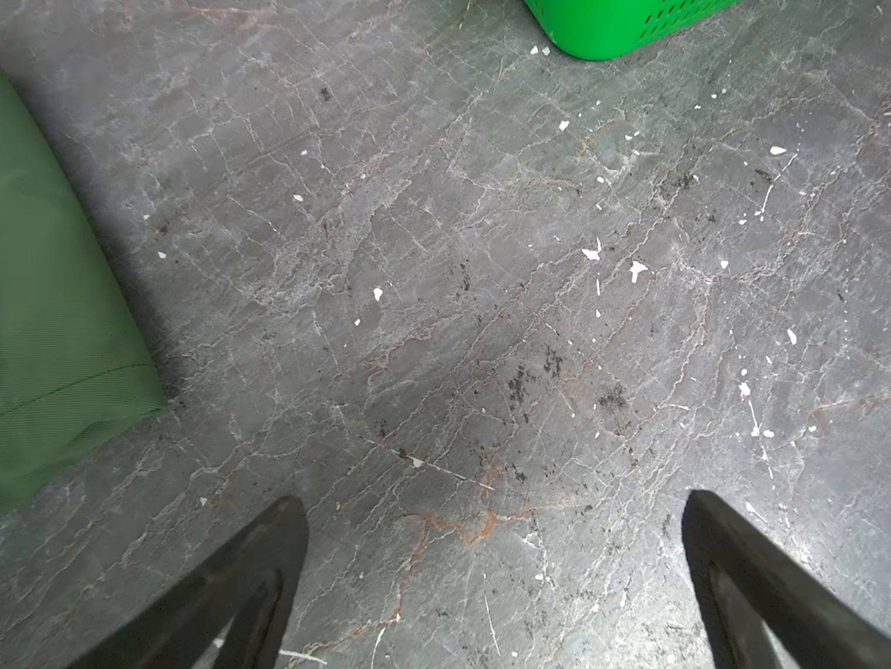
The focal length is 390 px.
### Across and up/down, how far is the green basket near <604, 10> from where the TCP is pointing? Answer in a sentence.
Along its own axes, the gripper should go toward the green basket near <604, 10> by 53 millimeters right and 120 millimeters up.

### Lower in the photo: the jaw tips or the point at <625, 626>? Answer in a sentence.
The point at <625, 626> is lower in the photo.

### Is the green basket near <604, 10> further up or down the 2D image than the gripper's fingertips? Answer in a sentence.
In the 2D image, the green basket near <604, 10> appears further up.

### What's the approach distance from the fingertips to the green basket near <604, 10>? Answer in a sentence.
Along the tool axis, the green basket near <604, 10> sits beyond the tool tip by 172 millimeters.

